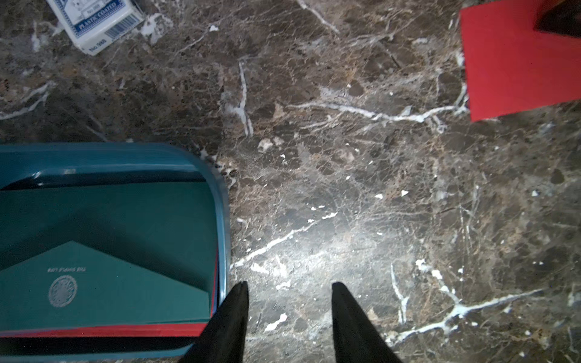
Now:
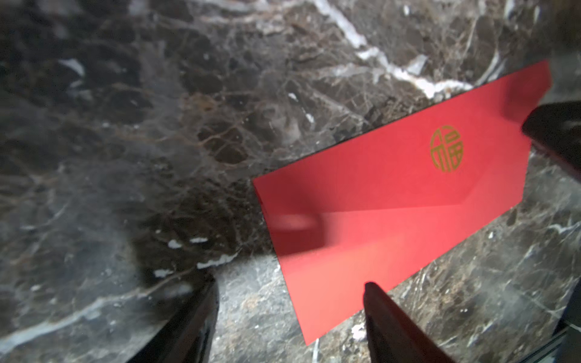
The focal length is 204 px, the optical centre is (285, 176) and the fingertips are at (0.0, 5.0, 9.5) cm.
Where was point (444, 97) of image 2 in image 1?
[432, 119]
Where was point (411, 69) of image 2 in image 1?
[403, 114]
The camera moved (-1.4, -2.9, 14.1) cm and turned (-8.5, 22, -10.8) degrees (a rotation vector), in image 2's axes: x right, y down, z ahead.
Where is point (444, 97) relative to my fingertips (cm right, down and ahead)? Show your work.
In image 1: (432, 119)
Lens distortion: small
Without the rotation = (432, 119) rotated by (8.5, -22, 10.8) degrees = (348, 117)
Parallax in x = 348 - 444 = -96 px
Pixels from centre = 348 - 285 = 63 px
Depth = (focal length * move right - pixels from centre * move ahead) / parallax = (204 * (-1.4) - 63 * 14.1) / (-96) = (-285.6 - 888.3) / (-96) = -1173.9 / (-96) = 12.2 cm
Right of the camera: about 9.6 cm
Down from the camera: about -4.4 cm
From the fingertips = (right, down, depth) - fingertips = (9.6, -4.4, 12.2) - (0.0, 5.0, 9.5) = (9.6, -9.4, 2.7) cm
Between the fingers? no
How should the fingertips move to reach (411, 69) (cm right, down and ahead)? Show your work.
In image 1: (403, 114)
Lens distortion: small
Without the rotation = (403, 114) rotated by (8.5, -22, 10.8) degrees = (328, 105)
Parallax in x = 328 - 411 = -83 px
Pixels from centre = 328 - 285 = 43 px
Depth = (focal length * move right - pixels from centre * move ahead) / parallax = (204 * (-1.4) - 43 * 14.1) / (-83) = (-285.6 - 606.3) / (-83) = -891.9 / (-83) = 10.7 cm
Right of the camera: about 6.7 cm
Down from the camera: about -5.2 cm
From the fingertips = (right, down, depth) - fingertips = (6.7, -5.2, 10.7) - (0.0, 5.0, 9.5) = (6.7, -10.2, 1.2) cm
Between the fingers? no
